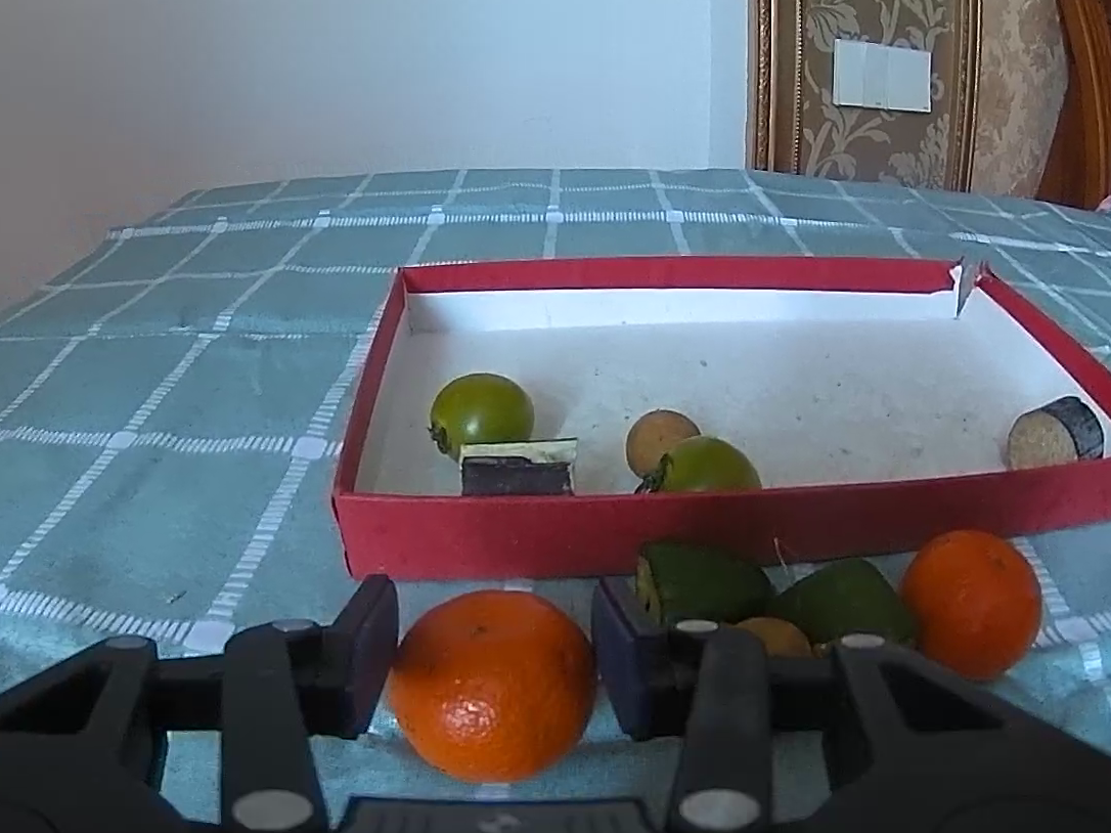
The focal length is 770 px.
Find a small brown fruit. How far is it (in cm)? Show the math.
Position in the image: (662, 440)
Endpoints: (626, 460), (683, 414)
Apparent size = √((683 − 626)² + (460 − 414)²) = 73 px
Real size ≈ 2.5 cm
Distance = focal length × real size ÷ apparent size = 770 × 2.5 ÷ 73 = 26.4 cm
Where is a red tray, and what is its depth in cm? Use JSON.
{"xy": [744, 527], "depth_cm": 20.7}
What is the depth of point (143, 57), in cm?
77.0
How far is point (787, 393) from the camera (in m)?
0.32
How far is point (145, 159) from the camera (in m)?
0.83
